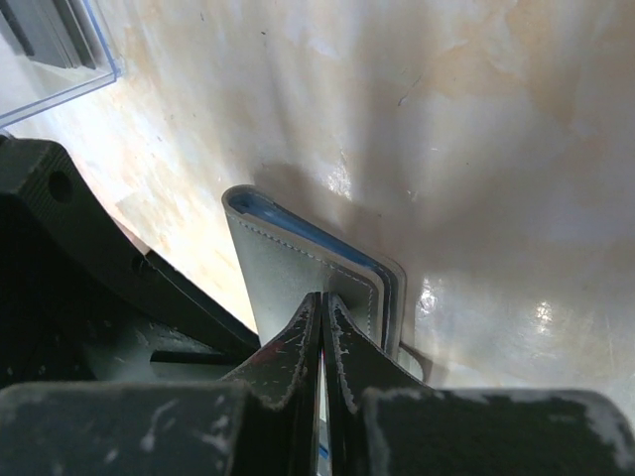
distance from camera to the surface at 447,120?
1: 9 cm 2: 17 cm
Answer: 1
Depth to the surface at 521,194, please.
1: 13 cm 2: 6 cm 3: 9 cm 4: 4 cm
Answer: 3
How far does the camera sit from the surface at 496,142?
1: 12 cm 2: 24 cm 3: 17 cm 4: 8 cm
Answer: 4
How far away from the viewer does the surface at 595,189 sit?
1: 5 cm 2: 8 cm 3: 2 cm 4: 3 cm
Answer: 2
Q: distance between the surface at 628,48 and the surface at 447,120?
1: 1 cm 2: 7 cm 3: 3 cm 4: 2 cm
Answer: 3
